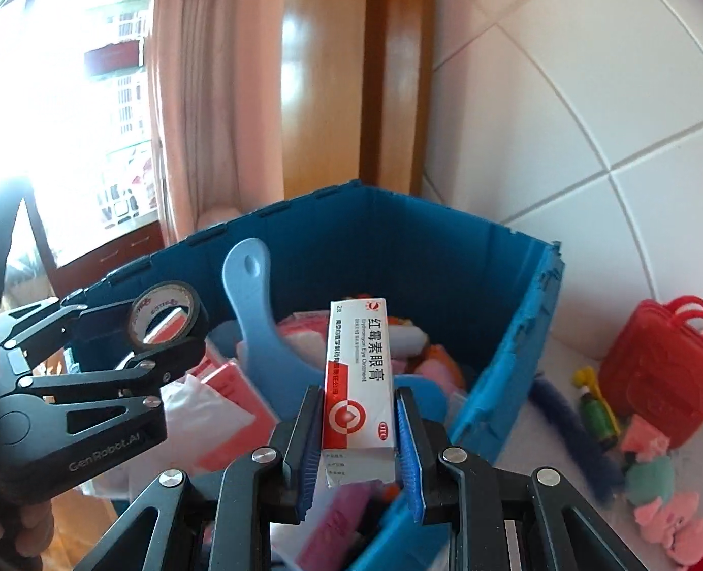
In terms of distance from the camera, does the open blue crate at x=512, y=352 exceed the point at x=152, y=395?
Yes.
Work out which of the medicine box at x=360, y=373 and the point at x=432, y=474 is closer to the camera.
That would be the point at x=432, y=474.
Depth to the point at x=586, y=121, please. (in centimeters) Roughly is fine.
Around 43 cm.
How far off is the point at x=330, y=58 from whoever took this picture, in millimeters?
Depth: 586 mm.
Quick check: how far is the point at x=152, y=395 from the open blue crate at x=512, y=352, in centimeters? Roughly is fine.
Best guess: 23 cm.
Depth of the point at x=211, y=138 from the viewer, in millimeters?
Its depth is about 1083 mm.
